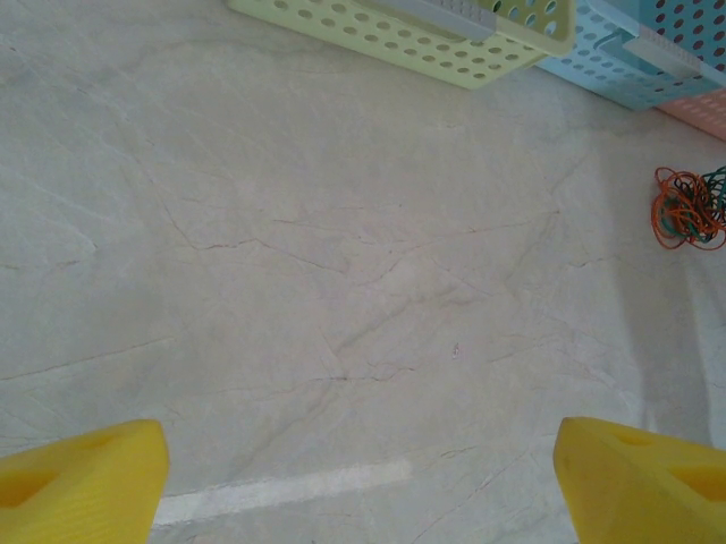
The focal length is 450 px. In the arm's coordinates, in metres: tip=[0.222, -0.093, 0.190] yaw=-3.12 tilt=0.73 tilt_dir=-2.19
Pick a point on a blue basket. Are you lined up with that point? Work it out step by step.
Blue basket: at (643, 53)
Going straight down, the gripper lands at: (211, 368)
Error right in the image ≈ 0.282 m
Error up in the image ≈ 0.218 m
Image right, in the arm's axes = (cos(yaw), sin(yaw)) = (cos(-3.12), sin(-3.12)) = (-1.000, -0.022)
Image up, in the arm's axes = (-sin(yaw), cos(yaw)) = (0.022, -1.000)
Move = error right × image right + error up × image up = 0.282 × (-1.000, -0.022) + 0.218 × (0.022, -1.000) = (-0.277, -0.224) m
New position = tip + move = (0.222, -0.093) + (-0.277, -0.224) = (-0.055, -0.317) m
Distance to move = √((-0.277)² + (-0.224)²) = 0.356 m
Lined up (within 0.02 m)? 0.356 ≥ 0.02, so no
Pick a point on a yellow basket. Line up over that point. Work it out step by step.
Yellow basket: at (465, 57)
Going straight down, the gripper lands at: (211, 368)
Error right in the image ≈ 0.145 m
Error up in the image ≈ 0.197 m
Image right, in the arm's axes = (cos(yaw), sin(yaw)) = (cos(-3.12), sin(-3.12)) = (-1.000, -0.022)
Image up, in the arm's axes = (-sin(yaw), cos(yaw)) = (0.022, -1.000)
Move = error right × image right + error up × image up = 0.145 × (-1.000, -0.022) + 0.197 × (0.022, -1.000) = (-0.141, -0.200) m
New position = tip + move = (0.222, -0.093) + (-0.141, -0.200) = (0.081, -0.293) m
Distance to move = √((-0.141)² + (-0.200)²) = 0.245 m
Lined up already (within 0.02 m)? 0.245 ≥ 0.02, so no
